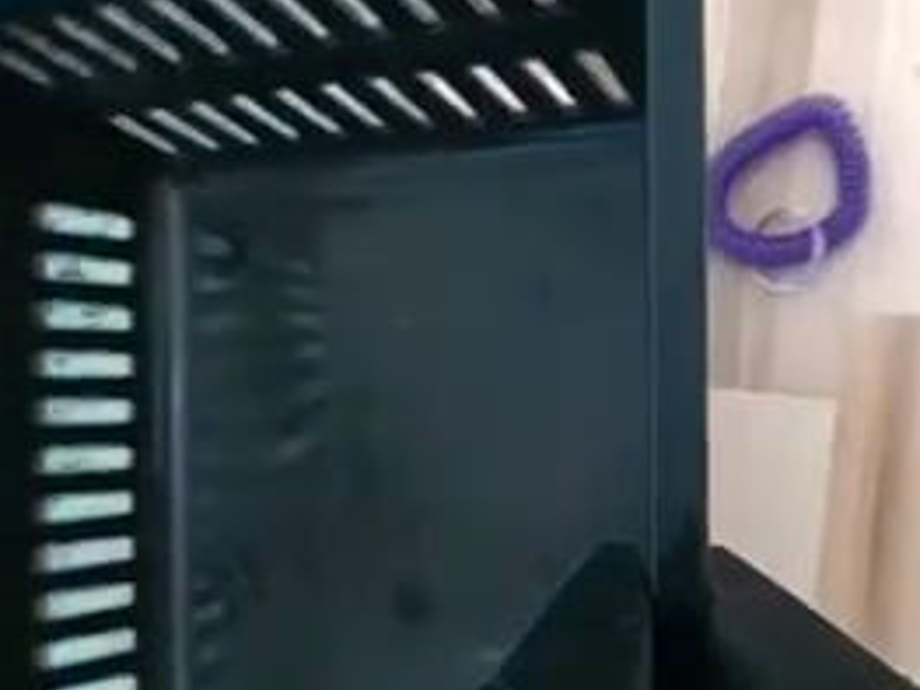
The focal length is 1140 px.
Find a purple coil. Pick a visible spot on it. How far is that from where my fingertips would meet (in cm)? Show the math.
Where the fingertips would meet: pixel (670, 609), depth ≈ 11.0 cm
Purple coil: pixel (816, 117), depth ≈ 33.1 cm
Forward = object depth - fingertip depth = 33.1 - 11.0 = 22.1 cm
Right of the fingertips ≈ 6.4 cm
Down from the fingertips ≈ -10.5 cm
Distance = √(forward² + right² + down²) = √(22.1² + 6.4² + (-10.5)²) = 25.3 cm
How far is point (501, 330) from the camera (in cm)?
15.5
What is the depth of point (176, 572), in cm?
16.9
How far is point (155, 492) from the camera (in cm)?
16.8
